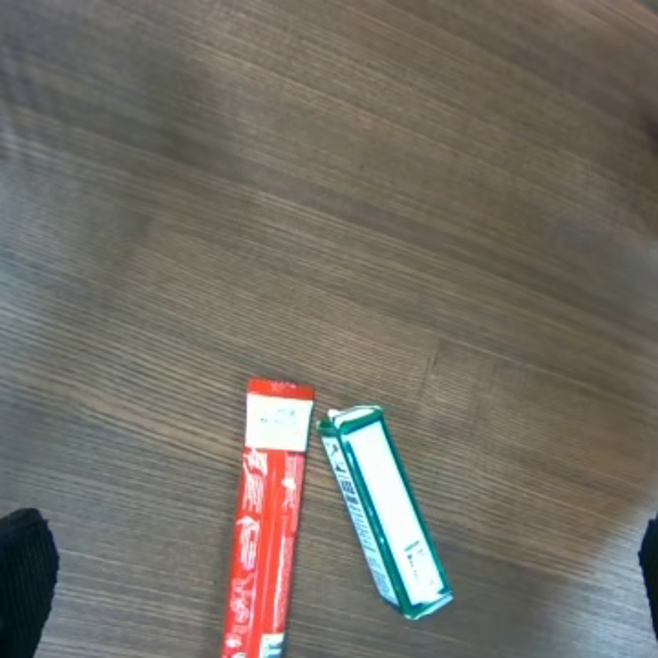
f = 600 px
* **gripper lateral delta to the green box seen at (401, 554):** 23 mm right
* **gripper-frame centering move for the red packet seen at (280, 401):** 34 mm left, 86 mm down
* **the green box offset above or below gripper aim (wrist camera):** 137 mm down
